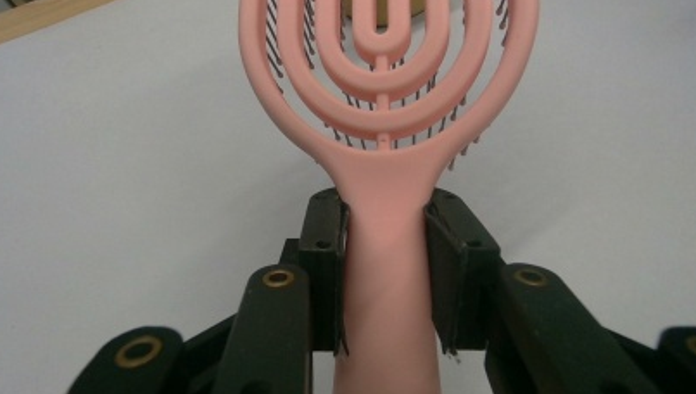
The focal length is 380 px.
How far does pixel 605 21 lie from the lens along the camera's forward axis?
24.8 centimetres

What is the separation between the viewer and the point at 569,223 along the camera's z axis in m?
0.175

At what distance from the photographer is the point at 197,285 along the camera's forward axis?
0.556 ft

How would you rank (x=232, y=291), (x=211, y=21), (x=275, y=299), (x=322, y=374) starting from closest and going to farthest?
(x=275, y=299)
(x=322, y=374)
(x=232, y=291)
(x=211, y=21)

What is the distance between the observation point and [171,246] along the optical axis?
181 mm

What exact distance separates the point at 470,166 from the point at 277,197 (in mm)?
101

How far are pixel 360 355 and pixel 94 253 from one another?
0.163 meters

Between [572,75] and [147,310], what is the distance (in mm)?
262

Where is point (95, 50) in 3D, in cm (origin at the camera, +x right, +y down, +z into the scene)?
(-18.1, -10.5, 26.4)

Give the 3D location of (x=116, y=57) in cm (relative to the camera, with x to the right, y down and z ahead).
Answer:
(-16.2, -9.7, 25.8)

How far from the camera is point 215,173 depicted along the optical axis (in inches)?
7.93

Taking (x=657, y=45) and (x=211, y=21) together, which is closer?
(x=657, y=45)

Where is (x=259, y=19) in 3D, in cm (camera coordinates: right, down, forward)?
(-2.0, -4.0, 8.5)

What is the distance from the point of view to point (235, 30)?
267mm

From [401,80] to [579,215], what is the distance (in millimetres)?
142

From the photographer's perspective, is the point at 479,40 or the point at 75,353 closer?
the point at 479,40

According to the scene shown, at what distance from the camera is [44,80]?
0.250m

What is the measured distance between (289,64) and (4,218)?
207 millimetres

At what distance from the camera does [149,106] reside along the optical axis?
23.2cm

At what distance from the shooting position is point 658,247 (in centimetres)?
16.7

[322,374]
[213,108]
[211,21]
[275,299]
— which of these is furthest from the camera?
[211,21]

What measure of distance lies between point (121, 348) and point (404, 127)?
0.064m

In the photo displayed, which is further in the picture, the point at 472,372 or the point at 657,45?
the point at 657,45
